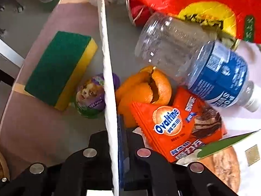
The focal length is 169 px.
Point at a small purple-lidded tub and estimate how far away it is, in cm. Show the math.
Pixel: (90, 96)
Endpoints: (88, 79), (90, 118)
Size in pixels = sqrt((90 - 88)^2 + (118 - 79)^2) = 39 px
Real size: about 5.0 cm
Distance = focal length * real size / size in pixels = 169 * 5.0 / 39 = 21.7 cm
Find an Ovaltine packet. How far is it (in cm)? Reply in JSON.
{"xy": [175, 123], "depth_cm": 14.8}
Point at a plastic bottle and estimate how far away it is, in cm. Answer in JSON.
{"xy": [200, 63], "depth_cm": 14.3}
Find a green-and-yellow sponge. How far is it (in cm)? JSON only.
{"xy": [60, 68], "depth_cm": 22.9}
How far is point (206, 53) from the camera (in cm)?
14.1
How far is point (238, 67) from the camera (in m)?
0.131
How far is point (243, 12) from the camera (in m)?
0.145
